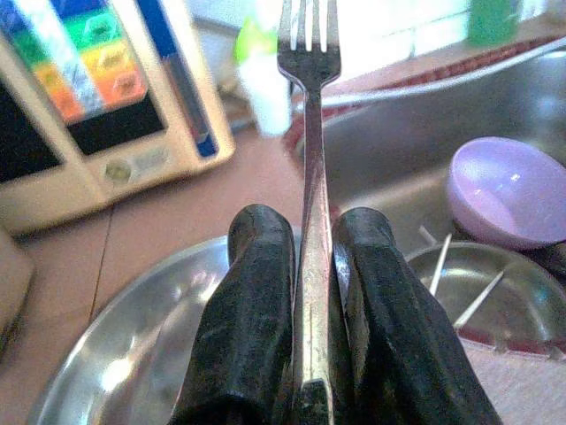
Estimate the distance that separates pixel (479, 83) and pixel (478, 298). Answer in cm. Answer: The distance is about 27.4 centimeters.
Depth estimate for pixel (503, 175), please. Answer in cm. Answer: Pixel (503, 175) sits about 41.1 centimeters away.
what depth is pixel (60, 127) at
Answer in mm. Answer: 270 millimeters from the camera.
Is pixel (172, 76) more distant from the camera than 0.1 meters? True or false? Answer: true
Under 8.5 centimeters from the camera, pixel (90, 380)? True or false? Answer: false
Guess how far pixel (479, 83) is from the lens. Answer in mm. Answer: That's 443 millimeters.
